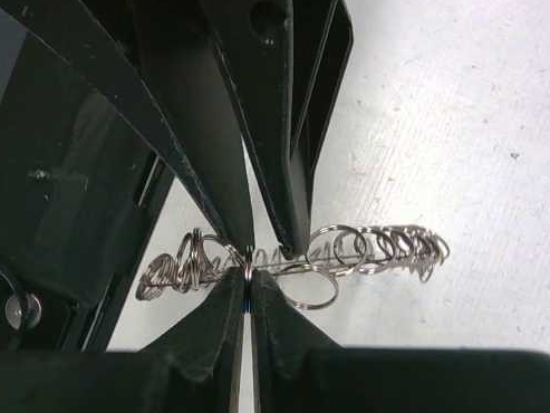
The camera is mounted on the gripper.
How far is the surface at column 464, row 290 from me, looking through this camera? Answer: 310 millimeters
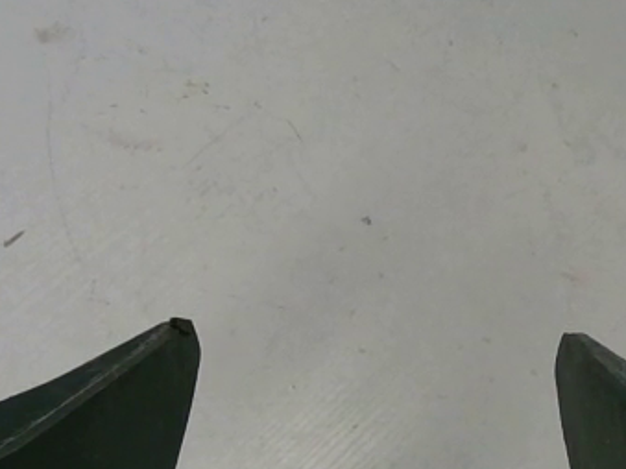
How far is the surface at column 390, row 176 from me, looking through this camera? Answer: 385 millimeters
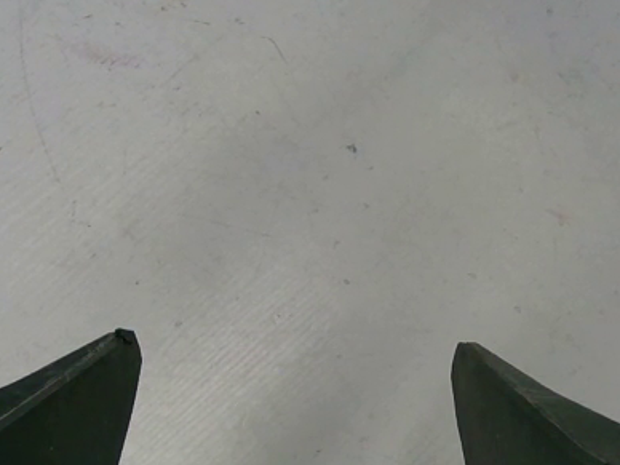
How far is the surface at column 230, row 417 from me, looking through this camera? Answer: 289 millimeters
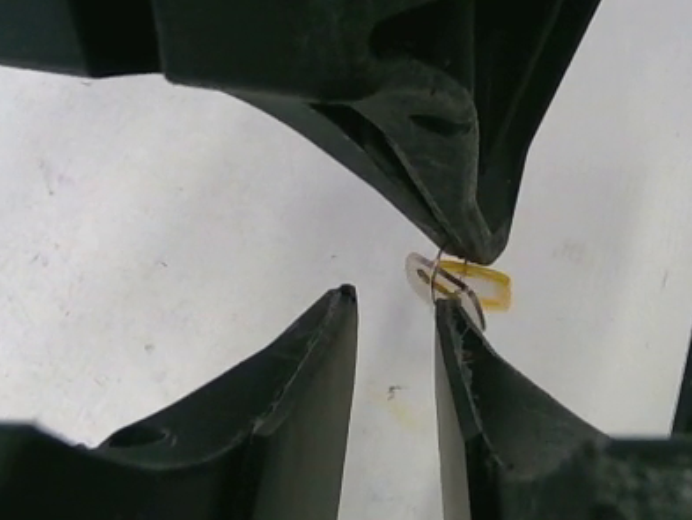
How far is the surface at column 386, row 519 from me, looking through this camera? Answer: 256 millimeters
